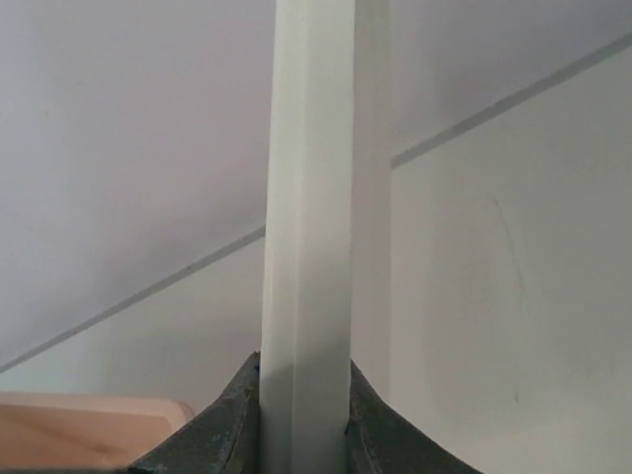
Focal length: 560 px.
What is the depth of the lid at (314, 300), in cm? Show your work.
Physical size ≈ 1.7 cm
Edge pixels: (263, 299), (351, 301)
Size in pixels = sqrt((351 - 263)^2 + (301 - 299)^2) = 88 px
Depth = focal length * physical size / size in pixels = 560 * 1.7 / 88 = 10.8 cm
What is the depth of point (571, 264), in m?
0.384
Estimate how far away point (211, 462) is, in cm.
8.0
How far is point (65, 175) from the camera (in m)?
0.572
